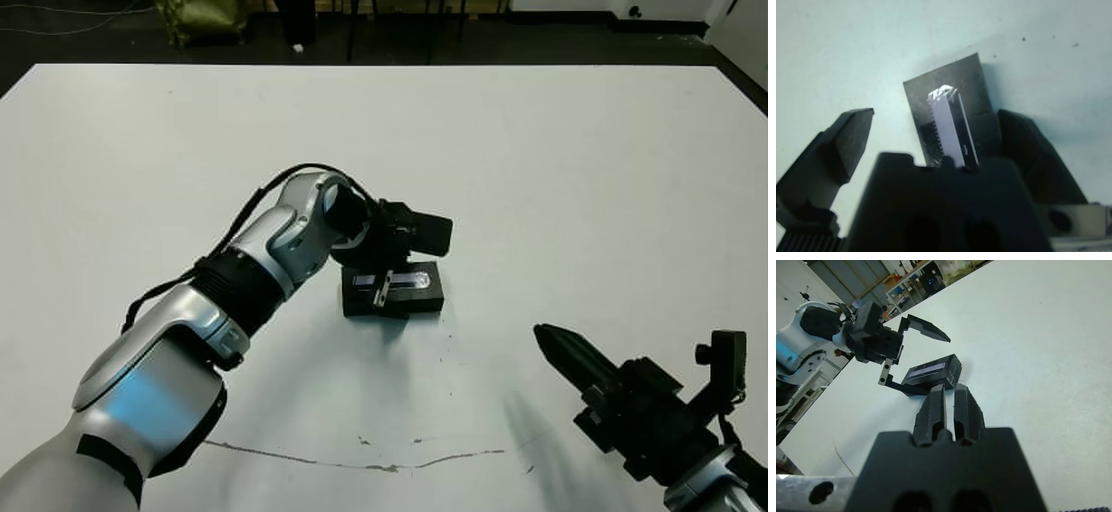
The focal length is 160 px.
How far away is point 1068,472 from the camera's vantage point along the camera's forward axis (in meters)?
0.12

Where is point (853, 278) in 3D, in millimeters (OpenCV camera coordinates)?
(-2255, -2757, 3611)

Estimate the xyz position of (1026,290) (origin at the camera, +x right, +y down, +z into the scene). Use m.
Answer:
(0.153, -0.207, 0.306)

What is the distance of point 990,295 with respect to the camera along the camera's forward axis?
0.38 metres

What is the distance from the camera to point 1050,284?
275 millimetres

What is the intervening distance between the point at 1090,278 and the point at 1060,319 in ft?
0.34

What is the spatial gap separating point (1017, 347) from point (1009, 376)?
53mm

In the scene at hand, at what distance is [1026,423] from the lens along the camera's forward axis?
154 millimetres

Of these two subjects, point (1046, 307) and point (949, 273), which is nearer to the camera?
point (1046, 307)

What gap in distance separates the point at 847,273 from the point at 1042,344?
16.228 ft

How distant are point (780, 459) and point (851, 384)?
259.2 cm

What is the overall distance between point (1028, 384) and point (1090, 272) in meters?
0.24

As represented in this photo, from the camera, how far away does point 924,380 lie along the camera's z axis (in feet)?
0.85

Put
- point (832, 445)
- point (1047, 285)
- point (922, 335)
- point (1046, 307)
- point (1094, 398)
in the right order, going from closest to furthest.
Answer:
point (1094, 398)
point (1046, 307)
point (1047, 285)
point (832, 445)
point (922, 335)

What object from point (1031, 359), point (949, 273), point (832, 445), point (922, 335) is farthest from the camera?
point (949, 273)

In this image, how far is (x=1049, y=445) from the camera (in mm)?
132

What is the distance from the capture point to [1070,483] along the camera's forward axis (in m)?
0.11

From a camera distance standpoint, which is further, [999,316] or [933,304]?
[933,304]

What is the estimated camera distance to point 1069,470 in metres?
0.12

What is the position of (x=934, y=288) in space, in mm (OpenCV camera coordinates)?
(-305, -2150, 3131)

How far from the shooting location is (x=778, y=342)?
0.21m

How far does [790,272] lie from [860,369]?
13.113 feet

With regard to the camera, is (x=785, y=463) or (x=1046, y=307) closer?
(x=1046, y=307)
